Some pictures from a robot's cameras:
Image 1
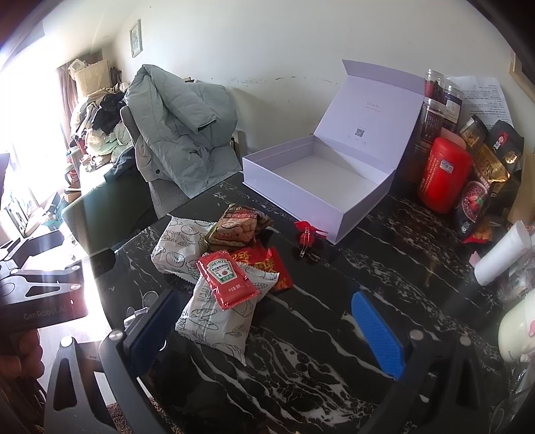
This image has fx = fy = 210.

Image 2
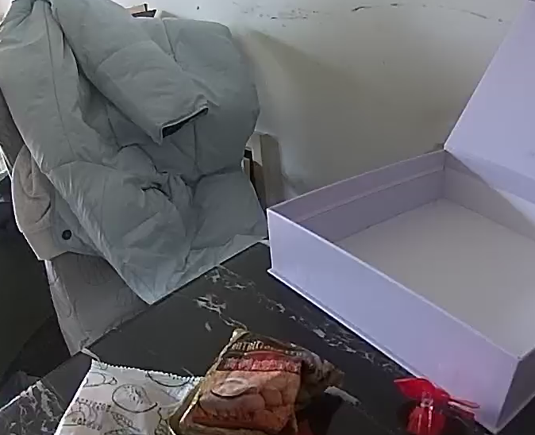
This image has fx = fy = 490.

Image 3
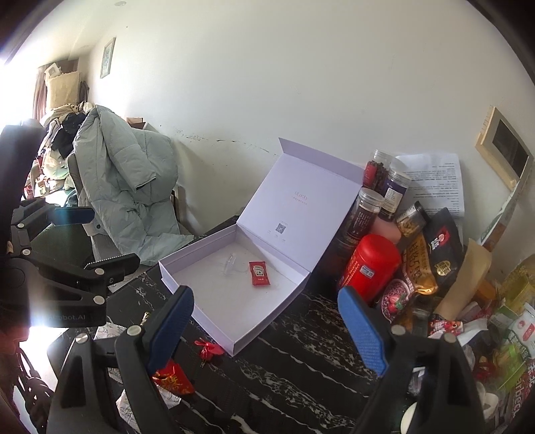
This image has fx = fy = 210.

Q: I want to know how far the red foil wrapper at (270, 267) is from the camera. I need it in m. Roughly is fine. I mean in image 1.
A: 0.23 m
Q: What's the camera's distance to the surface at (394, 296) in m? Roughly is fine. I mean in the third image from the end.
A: 0.22 m
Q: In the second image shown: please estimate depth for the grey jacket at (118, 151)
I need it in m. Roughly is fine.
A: 0.84 m
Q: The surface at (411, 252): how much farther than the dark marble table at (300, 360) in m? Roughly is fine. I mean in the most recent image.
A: 0.07 m
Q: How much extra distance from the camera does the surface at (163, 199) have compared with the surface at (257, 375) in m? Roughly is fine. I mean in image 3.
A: 0.63 m
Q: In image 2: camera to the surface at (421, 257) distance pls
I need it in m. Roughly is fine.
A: 0.40 m
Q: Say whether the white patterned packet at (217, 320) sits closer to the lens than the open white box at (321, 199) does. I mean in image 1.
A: Yes
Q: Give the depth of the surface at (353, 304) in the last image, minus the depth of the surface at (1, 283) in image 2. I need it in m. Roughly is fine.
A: -0.84 m
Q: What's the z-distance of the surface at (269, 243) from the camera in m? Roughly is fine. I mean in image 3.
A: 0.47 m
